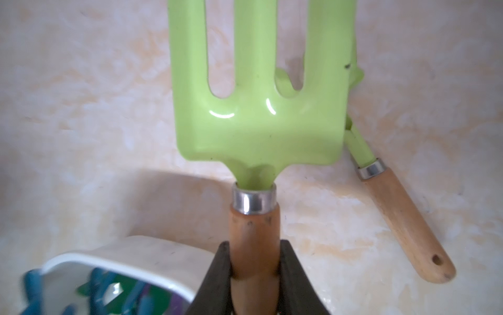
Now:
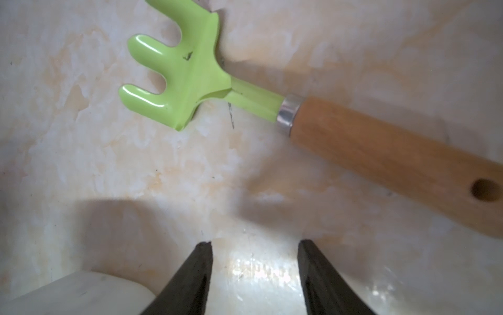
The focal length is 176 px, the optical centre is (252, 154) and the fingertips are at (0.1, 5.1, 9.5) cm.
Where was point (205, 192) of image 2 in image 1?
[295, 187]
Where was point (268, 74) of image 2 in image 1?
[367, 119]
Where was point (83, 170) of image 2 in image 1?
[161, 142]
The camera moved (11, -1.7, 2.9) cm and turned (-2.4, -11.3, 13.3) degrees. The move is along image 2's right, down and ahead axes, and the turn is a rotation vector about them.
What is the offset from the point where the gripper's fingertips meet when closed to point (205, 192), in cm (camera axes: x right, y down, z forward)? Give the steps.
In image 1: (295, 187)
Lens distortion: small
With the camera's turn undone = (295, 187) rotated by (2.4, 11.3, -13.3) degrees = (340, 166)
Disparity in x = 340 − 205 = 135 px
Pixels from centre = 340 − 252 = 88 px
Depth = (focal length × move right − pixels from centre × move ahead) ÷ disparity = (176 × 11 − 88 × 2.9) ÷ 135 = (1936 − 255.2) ÷ 135 = 1680.8 ÷ 135 = 12.5 cm
Right of the camera ≈ -3.4 cm
Down from the camera ≈ 2.4 cm
From the fingertips = (right, down, depth) − fingertips = (-3.4, 2.4, 12.5) − (0.1, 5.1, 9.5) = (-3.5, -2.7, 3.0) cm
Between the fingers? no
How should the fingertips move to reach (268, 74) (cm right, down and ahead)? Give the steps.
In image 1: (367, 119)
Lens distortion: small
With the camera's turn undone = (367, 119) rotated by (2.4, 11.3, -13.3) degrees = (411, 70)
Disparity in x = 411 − 268 = 143 px
Pixels from centre = 411 − 252 = 159 px
Depth = (focal length × move right − pixels from centre × move ahead) ÷ disparity = (176 × 11 − 159 × 2.9) ÷ 143 = (1936 − 461.1) ÷ 143 = 1474.9 ÷ 143 = 10.3 cm
Right of the camera ≈ 0.9 cm
Down from the camera ≈ -4.4 cm
From the fingertips = (right, down, depth) − fingertips = (0.9, -4.4, 10.3) − (0.1, 5.1, 9.5) = (0.8, -9.5, 0.8) cm
Between the fingers? no
